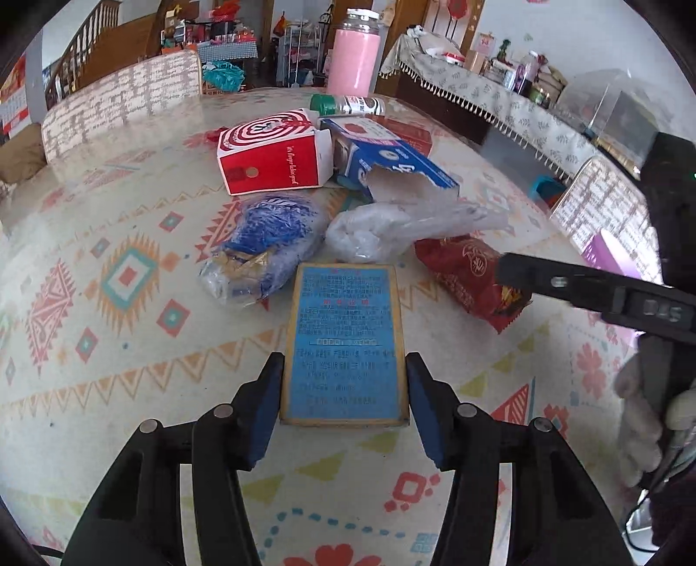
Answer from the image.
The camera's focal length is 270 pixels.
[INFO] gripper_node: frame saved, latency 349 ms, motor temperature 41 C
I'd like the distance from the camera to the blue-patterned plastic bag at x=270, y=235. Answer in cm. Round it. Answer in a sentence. From where the picture was taken, the blue-patterned plastic bag at x=270, y=235 is about 14 cm away.
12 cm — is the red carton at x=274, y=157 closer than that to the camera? No
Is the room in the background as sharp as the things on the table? No, the background looks softer and less detailed than the things on the table.
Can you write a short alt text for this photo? A black two-fingered gripper reaches around a small blue card-like item on a patterned table strewn with packages.
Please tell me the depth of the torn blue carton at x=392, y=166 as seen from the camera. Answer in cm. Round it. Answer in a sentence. The camera sees the torn blue carton at x=392, y=166 at a depth of 16 cm.
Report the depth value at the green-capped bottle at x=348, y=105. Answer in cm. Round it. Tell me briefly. The depth of the green-capped bottle at x=348, y=105 is 30 cm.
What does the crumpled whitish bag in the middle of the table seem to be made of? It seems to be made of thin, translucent plastic.
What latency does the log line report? The log line reports a latency of 349 ms.
